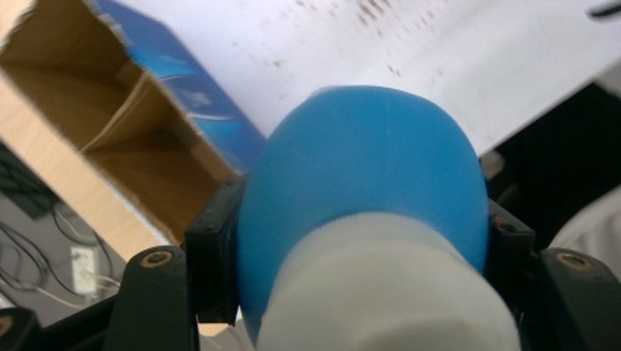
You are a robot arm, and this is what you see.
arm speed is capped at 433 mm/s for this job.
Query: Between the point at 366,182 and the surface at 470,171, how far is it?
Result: About 28 millimeters.
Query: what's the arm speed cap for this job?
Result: the arm speed is capped at 433 mm/s.
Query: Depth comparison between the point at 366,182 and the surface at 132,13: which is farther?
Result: The farther one is the surface at 132,13.
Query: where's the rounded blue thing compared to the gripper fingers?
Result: it's between the two black gripper fingers.
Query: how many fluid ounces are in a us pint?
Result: there are 16 us fluid ounces in a us pint.
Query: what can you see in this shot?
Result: a blue and white rounded object, black gripper fingers, an open cardboard box, a white surface with dark specks, some cables
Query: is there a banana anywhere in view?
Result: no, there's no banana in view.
